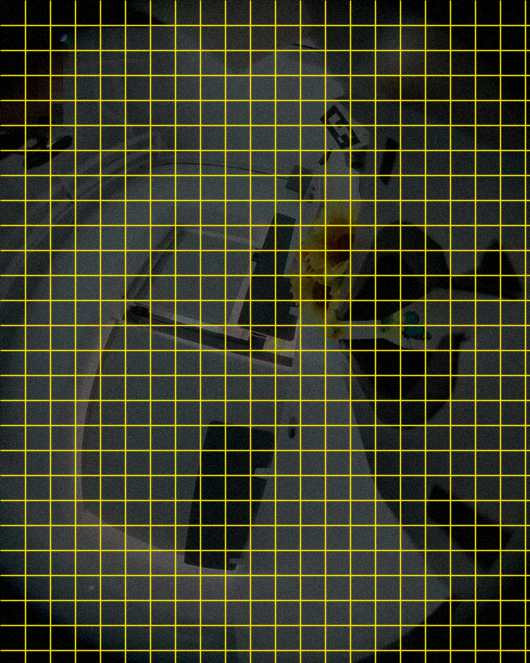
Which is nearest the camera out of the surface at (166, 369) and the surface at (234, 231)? the surface at (166, 369)
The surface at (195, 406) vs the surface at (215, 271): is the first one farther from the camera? no
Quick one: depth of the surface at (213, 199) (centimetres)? approximately 92.6 cm
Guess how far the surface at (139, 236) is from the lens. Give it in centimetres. approximately 70.7 cm
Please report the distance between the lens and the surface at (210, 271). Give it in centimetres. approximately 92.7 cm
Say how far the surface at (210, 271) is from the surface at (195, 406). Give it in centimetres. approximately 77.5 cm
